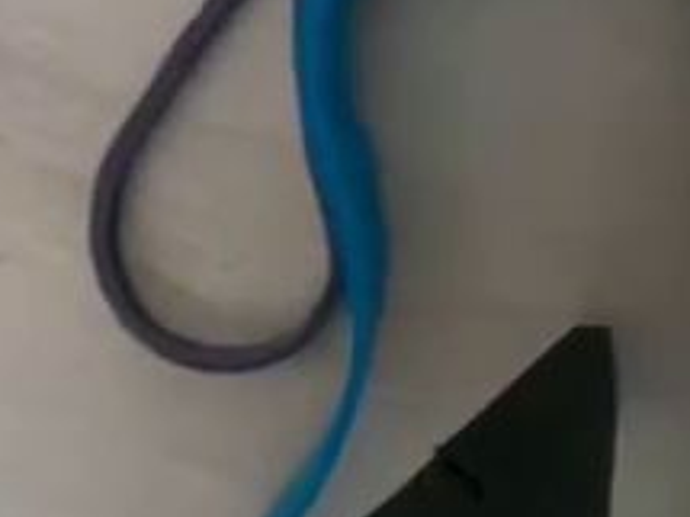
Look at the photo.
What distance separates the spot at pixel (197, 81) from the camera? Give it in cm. 9.4 cm.
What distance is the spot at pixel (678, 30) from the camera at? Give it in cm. 8.5 cm.
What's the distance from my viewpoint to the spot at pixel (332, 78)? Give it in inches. 3.6 in.
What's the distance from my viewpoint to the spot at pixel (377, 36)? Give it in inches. 3.5 in.
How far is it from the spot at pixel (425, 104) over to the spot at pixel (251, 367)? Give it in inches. 1.1 in.
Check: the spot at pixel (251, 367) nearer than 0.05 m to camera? No.
